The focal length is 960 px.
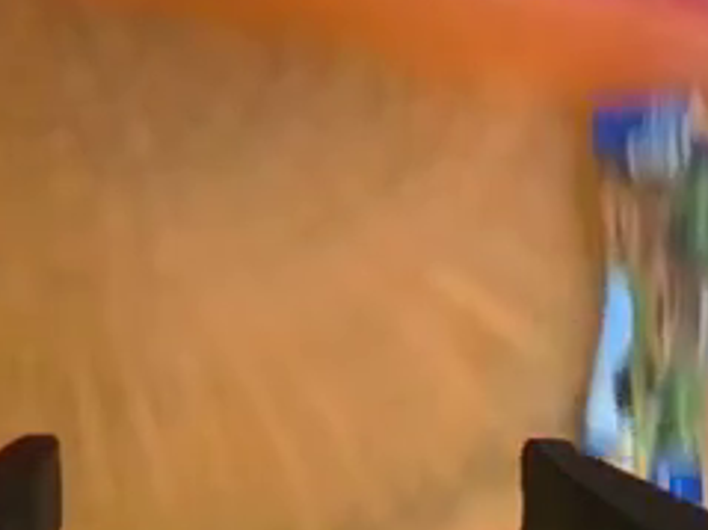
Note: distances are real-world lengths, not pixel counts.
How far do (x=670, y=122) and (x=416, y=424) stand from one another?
0.098 meters

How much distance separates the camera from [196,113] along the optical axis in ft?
0.815

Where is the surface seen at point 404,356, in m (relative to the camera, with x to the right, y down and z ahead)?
(0.012, 0.025, 0.261)

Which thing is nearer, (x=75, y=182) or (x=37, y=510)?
(x=37, y=510)

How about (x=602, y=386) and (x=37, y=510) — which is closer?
(x=37, y=510)

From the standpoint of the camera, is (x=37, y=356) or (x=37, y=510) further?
(x=37, y=356)

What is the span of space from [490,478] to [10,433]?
0.132 m

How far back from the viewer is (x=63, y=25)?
0.797ft

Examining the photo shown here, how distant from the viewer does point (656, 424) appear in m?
0.250

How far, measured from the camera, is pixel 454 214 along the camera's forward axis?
10.23 inches

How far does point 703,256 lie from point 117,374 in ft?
0.483

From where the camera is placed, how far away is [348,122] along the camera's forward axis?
254 mm

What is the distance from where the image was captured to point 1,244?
241 mm

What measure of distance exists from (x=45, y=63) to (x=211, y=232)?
6.1 centimetres

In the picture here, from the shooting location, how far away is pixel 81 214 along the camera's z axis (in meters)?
0.244

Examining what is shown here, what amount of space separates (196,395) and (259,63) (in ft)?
0.289

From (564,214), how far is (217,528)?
12.4 cm

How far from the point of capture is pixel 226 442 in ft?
0.826

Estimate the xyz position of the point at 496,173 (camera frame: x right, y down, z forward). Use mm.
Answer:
(35, -24, 261)

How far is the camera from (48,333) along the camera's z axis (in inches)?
9.60

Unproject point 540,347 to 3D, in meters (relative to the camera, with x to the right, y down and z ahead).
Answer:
(0.048, 0.022, 0.266)
